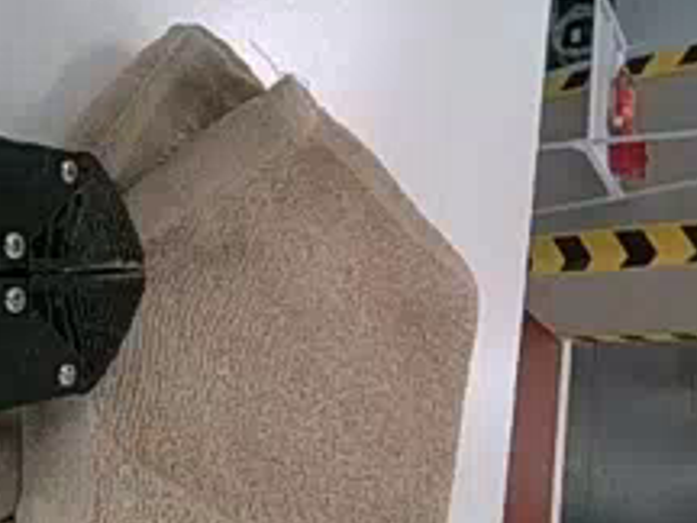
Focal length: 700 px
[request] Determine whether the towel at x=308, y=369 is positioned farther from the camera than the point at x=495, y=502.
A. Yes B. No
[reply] B
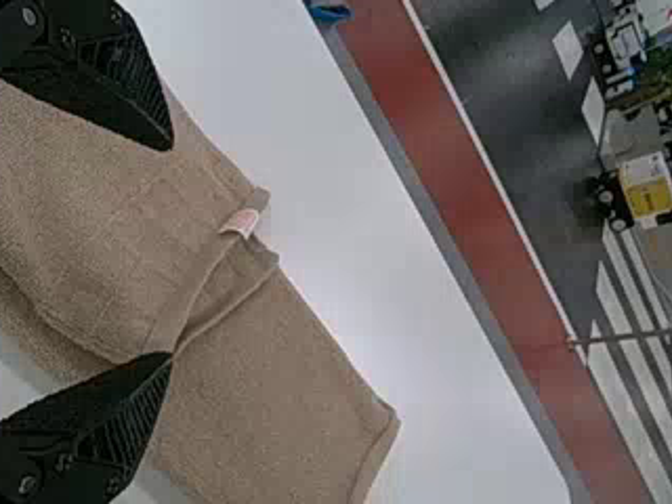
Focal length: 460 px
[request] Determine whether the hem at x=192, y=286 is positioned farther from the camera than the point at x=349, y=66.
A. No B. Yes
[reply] A
